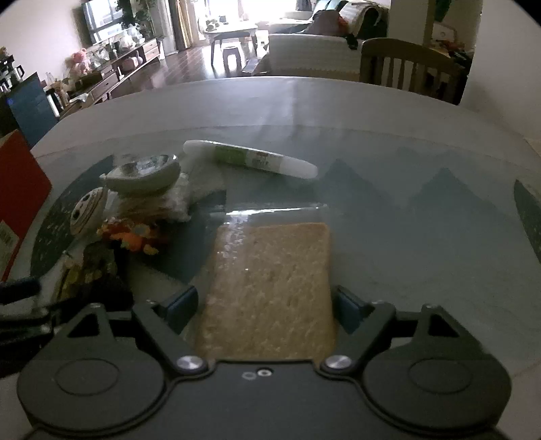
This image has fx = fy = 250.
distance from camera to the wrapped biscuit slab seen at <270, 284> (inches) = 5
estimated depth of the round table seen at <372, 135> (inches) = 11
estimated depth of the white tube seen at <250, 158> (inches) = 9
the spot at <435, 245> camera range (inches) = 7
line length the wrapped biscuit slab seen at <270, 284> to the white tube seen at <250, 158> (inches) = 6
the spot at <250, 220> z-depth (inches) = 6
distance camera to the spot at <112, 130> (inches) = 13
